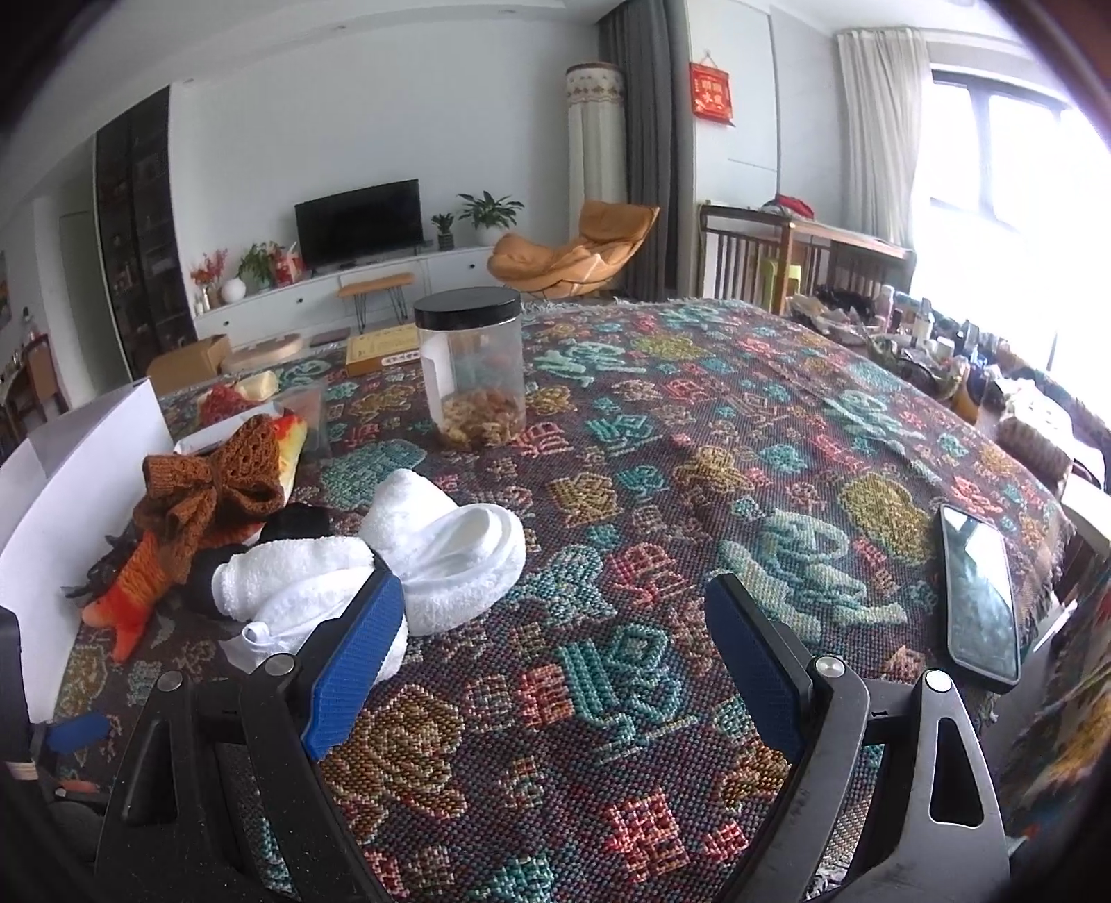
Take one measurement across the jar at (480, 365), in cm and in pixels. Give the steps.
Actual size ≈ 8.0 cm
Edge pixels: (422, 367), (522, 364)
Size in the image = √((522 - 422)² + (367 - 364)²) = 100 px
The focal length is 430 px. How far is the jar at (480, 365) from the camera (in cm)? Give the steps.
Distance from the camera = focal length × actual size / size in the image = 430 × 8.0 / 100 = 34.4 cm
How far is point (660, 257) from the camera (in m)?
2.46
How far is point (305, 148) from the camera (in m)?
1.98
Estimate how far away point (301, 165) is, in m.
2.04
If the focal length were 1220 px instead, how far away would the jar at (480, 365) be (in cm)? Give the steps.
Distance from the camera = focal length × actual size / size in the image = 1220 × 8.0 / 100 = 97.6 cm
